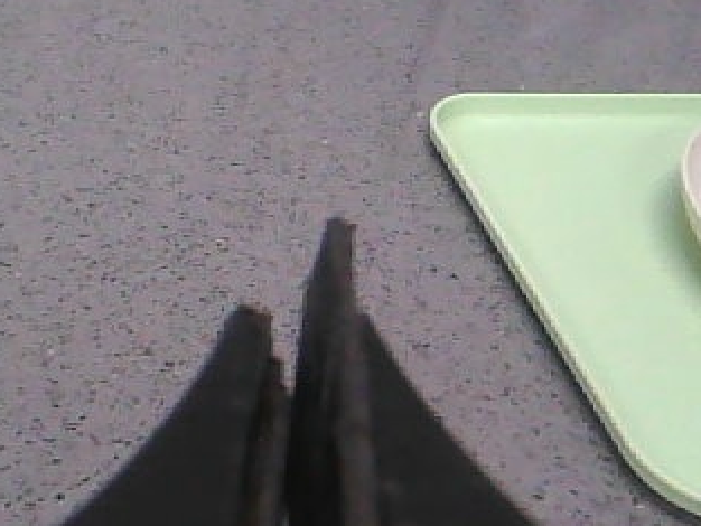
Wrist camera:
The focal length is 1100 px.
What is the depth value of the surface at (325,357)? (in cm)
11.0 centimeters
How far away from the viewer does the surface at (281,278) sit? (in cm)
43.6 centimeters
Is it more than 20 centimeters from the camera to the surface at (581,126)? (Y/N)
Y
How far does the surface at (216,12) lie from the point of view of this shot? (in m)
0.625 meters
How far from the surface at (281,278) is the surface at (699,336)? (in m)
0.166 meters
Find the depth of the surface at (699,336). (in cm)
44.4 centimeters
